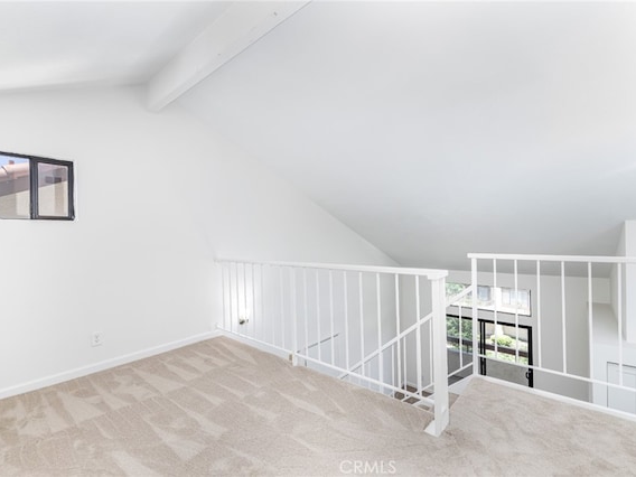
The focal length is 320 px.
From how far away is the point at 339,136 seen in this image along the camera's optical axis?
322 centimetres

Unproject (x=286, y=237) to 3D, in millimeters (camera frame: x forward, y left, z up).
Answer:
(4456, 450, 10)

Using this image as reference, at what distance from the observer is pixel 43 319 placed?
2428 mm

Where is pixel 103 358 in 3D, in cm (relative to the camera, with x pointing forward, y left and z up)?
(274, 186, -104)

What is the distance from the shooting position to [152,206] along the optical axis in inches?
121

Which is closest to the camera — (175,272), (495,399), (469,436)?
(469,436)

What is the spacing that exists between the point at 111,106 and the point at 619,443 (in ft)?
13.6

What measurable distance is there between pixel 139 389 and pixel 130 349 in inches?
26.7

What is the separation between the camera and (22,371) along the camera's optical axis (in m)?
2.35

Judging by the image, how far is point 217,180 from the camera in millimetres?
3633

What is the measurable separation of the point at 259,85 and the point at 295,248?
2344 millimetres

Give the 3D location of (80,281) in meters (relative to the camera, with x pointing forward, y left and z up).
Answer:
(2.61, 1.97, -0.35)

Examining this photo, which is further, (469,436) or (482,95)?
(482,95)

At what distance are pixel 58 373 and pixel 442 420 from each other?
283 cm

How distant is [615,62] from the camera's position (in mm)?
1966

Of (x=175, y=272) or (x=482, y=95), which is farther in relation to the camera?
(x=175, y=272)

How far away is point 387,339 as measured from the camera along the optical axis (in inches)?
258

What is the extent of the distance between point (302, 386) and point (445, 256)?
396 centimetres

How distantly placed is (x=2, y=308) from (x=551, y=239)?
5.56 metres

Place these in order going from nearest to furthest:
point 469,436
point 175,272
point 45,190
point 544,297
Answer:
1. point 469,436
2. point 45,190
3. point 175,272
4. point 544,297

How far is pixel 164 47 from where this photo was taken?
2.27 m

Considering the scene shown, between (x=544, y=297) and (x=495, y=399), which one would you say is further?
(x=544, y=297)

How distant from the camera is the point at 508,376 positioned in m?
6.62
